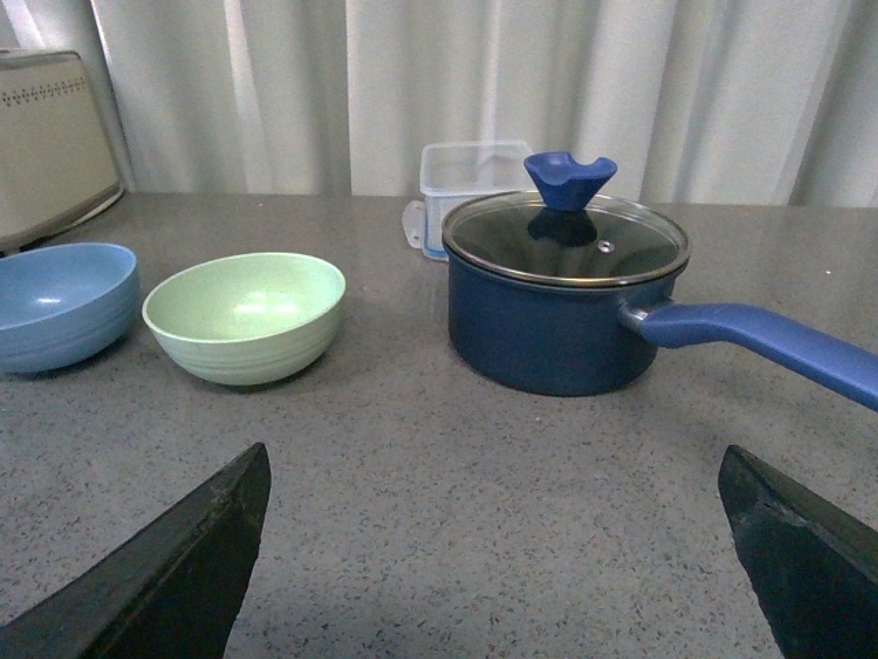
Which way the blue bowl at (80, 319) moves to reach the green bowl at (244, 319), left or right in the image: right.
Horizontal move in the image needed to bring the long blue handle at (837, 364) to the green bowl at (244, 319): left.
the green bowl at (244, 319) is the destination; in depth from the camera, the long blue handle goes farther
the depth move for the blue bowl at (80, 319) to reach the long blue handle, relative to the camera, is closer
